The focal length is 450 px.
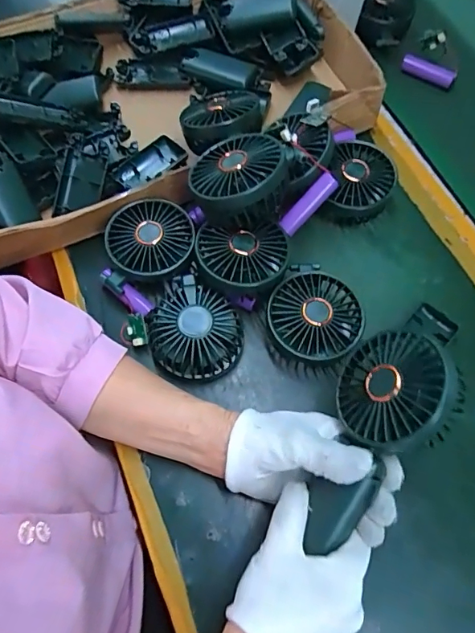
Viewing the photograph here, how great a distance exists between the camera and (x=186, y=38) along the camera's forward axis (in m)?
0.563

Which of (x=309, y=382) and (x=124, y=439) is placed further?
(x=309, y=382)

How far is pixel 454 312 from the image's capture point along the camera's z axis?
17.79 inches

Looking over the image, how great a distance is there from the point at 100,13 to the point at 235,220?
364mm

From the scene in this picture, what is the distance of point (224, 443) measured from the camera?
355 mm

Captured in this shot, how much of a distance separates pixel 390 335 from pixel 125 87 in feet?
1.456

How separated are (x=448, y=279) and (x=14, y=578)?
0.449m

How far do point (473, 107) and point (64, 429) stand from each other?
0.683 metres

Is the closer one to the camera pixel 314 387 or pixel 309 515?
pixel 309 515

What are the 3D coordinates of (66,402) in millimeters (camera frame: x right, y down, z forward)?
(-139, 70, 360)

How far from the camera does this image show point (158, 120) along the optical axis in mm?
571

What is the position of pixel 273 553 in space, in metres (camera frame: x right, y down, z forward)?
(0.025, 0.167, 0.317)

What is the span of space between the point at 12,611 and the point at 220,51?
1.926ft

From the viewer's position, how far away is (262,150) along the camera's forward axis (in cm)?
40.6

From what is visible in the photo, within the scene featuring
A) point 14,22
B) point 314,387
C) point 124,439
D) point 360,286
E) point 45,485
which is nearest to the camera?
point 45,485

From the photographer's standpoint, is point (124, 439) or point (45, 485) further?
point (124, 439)

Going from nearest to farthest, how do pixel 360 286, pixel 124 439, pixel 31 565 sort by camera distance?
pixel 31 565 → pixel 124 439 → pixel 360 286

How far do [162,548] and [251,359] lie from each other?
183 mm

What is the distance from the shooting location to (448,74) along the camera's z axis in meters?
0.581

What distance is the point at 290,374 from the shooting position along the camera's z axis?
0.436 metres

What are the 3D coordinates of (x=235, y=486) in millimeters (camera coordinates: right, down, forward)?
(-2, 136, 360)

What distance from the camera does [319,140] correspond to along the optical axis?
43.7 centimetres

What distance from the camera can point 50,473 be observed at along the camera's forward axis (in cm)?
30.6
